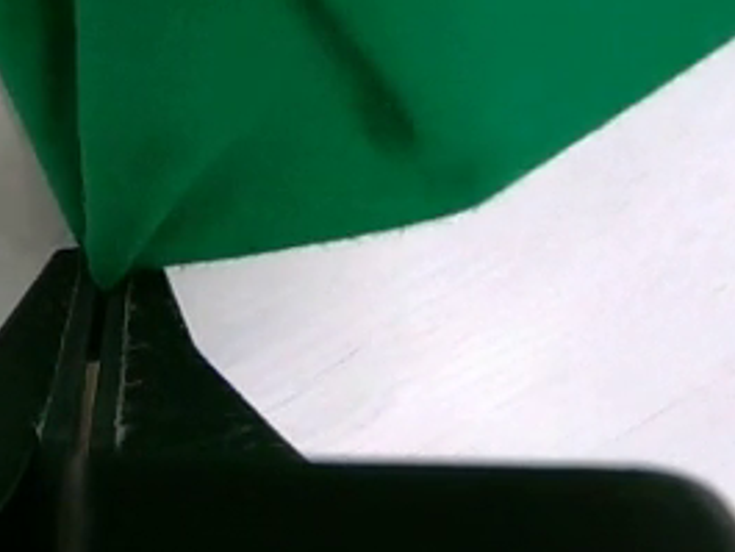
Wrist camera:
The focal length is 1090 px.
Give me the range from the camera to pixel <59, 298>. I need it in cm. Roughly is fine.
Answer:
~12 cm
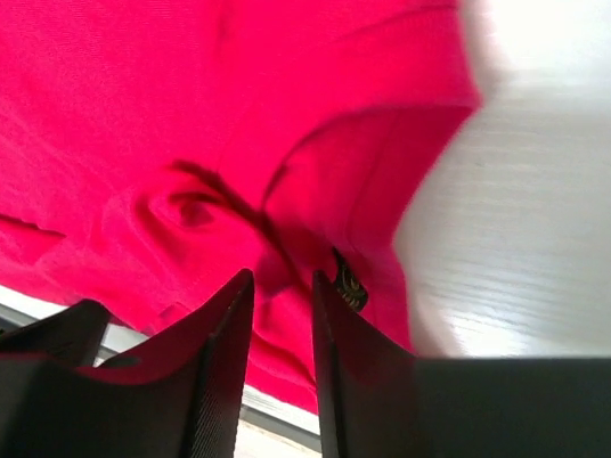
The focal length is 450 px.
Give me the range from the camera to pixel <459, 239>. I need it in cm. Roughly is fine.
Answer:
~13 cm
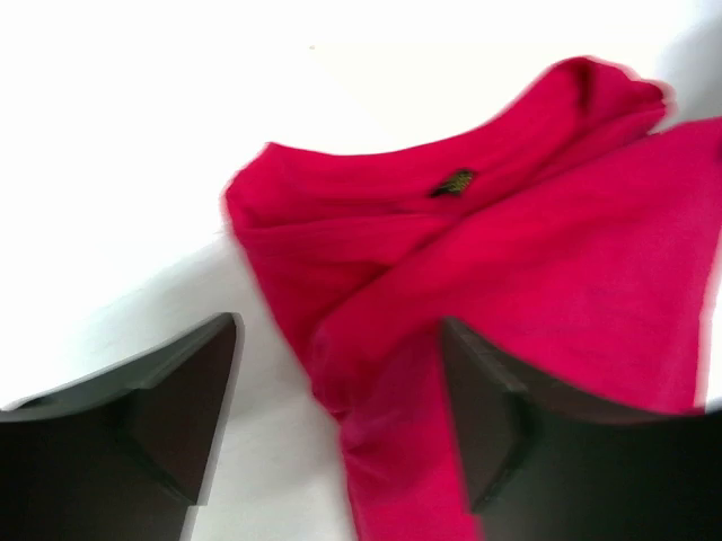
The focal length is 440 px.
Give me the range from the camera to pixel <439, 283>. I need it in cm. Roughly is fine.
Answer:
~17 cm
